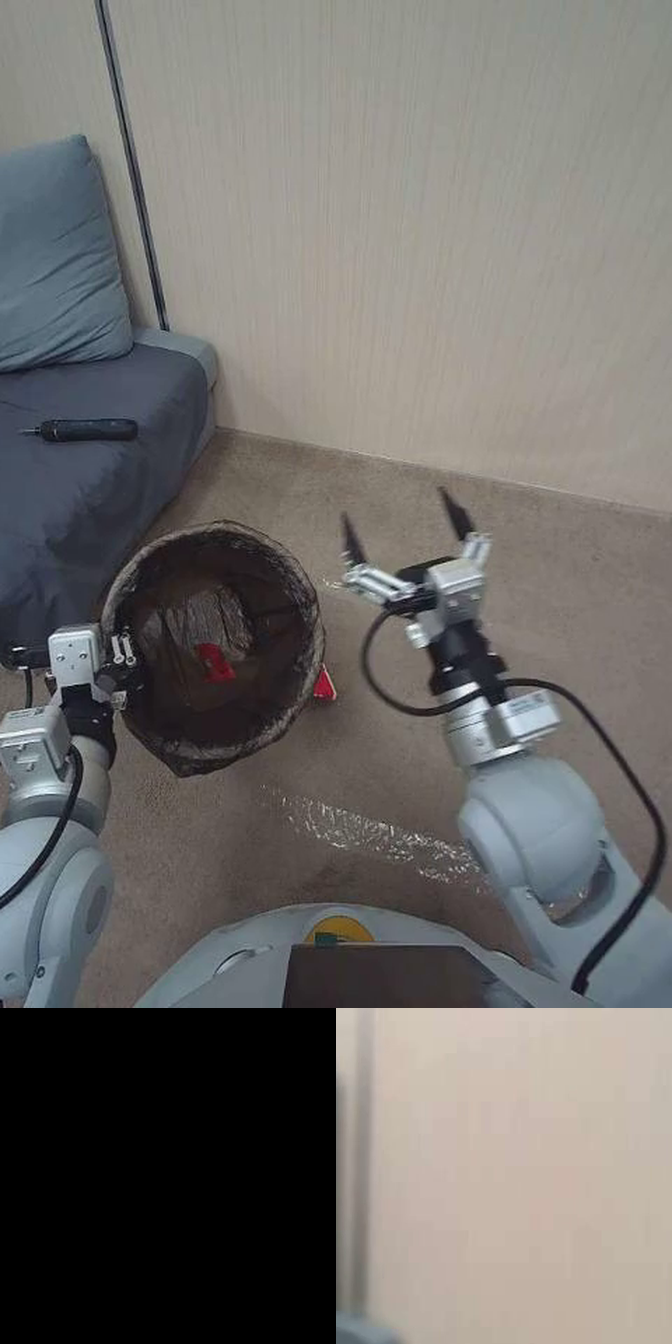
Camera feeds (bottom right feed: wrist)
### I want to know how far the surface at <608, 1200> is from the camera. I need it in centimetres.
Roughly 78.5 centimetres from the viewpoint.

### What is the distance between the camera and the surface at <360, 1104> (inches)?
Depth: 39.2 inches.

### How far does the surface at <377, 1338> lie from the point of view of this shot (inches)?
Roughly 35.8 inches from the viewpoint.

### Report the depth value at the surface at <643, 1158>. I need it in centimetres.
It's about 76.1 centimetres away.

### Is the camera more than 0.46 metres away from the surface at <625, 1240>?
yes

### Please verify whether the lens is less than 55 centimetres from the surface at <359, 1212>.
no

